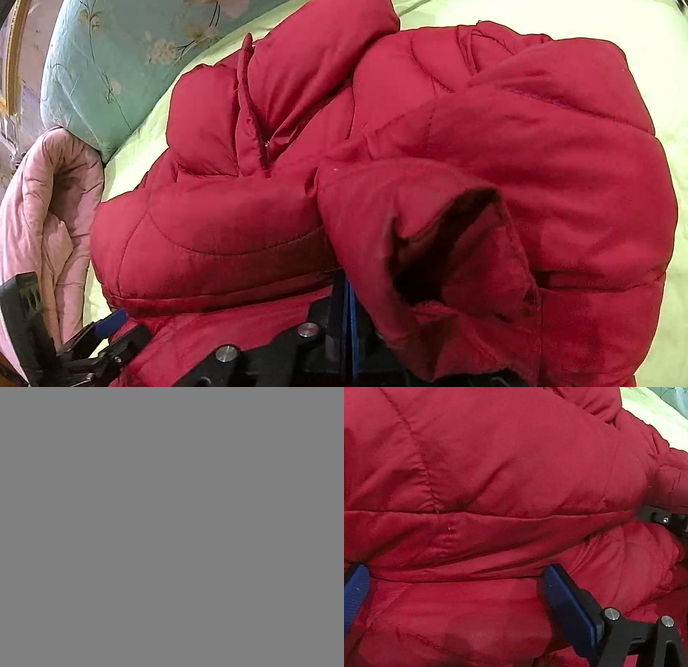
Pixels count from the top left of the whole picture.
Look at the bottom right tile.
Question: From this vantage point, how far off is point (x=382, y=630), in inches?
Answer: ~3.4 in

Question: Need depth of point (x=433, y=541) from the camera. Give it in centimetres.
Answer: ~9.1 cm

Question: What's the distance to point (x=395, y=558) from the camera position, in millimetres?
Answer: ~92 mm

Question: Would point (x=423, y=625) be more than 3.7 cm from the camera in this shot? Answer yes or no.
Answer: Yes

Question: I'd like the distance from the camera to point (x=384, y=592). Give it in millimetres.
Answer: ~97 mm

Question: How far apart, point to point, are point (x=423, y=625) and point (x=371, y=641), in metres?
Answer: ~0.028 m

